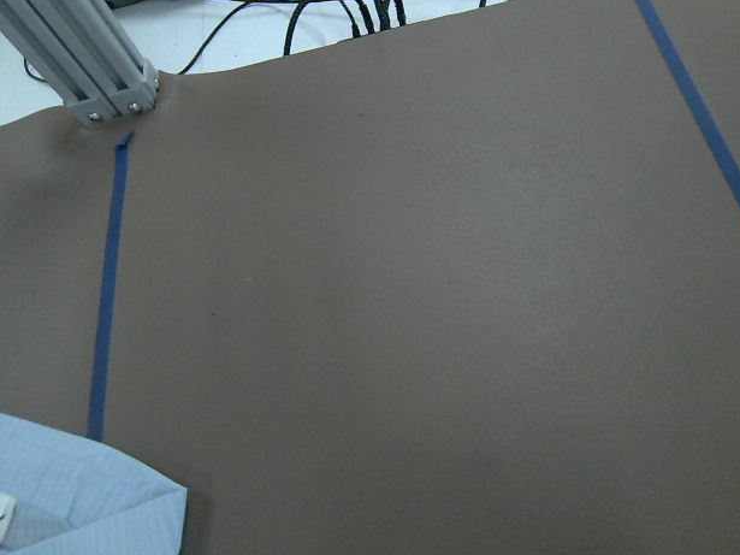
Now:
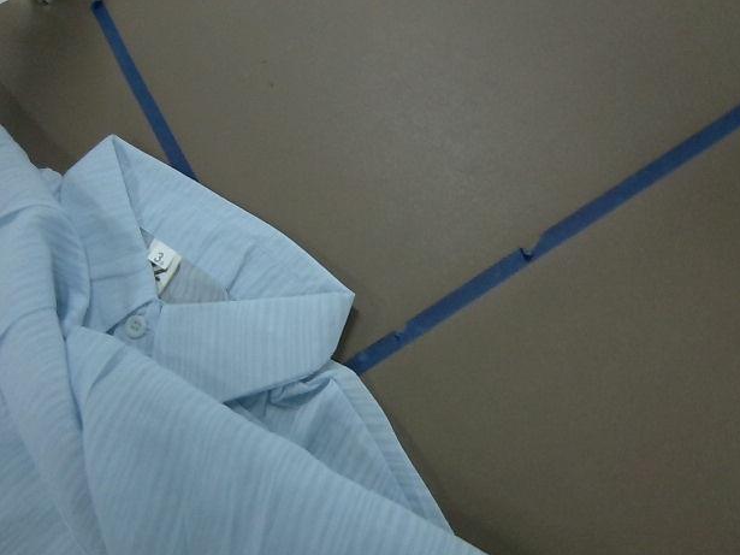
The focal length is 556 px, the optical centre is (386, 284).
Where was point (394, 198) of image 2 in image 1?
[247, 508]
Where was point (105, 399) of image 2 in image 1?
out of view
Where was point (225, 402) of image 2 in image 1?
out of view
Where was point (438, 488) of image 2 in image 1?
out of view
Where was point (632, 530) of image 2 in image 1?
out of view
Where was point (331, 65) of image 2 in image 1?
[272, 322]
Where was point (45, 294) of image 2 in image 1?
out of view
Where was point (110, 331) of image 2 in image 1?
out of view
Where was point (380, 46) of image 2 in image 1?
[323, 324]
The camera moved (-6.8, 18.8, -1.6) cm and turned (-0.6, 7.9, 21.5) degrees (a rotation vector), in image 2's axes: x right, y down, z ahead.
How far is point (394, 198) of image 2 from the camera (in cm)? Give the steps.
Match in image 1: (247, 508)
Lens distortion: small
Without the rotation = (247, 508) rotated by (0.6, -7.9, -21.5) degrees = (260, 560)
Disparity in y = 560 - 198 = 362 px
Pixels from centre = 560 - 284 = 276 px
Depth = (focal length * move down - pixels from centre * move ahead) / disparity = (556 * 18.8 - 276 * (-1.6)) / 362 = (10452.8 - (-441.6)) / 362 = 10894.4 / 362 = 30.1 cm
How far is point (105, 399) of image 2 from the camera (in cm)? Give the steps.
Match in image 1: out of view, so can't triangulate
Estimated depth ≈ 26.2 cm
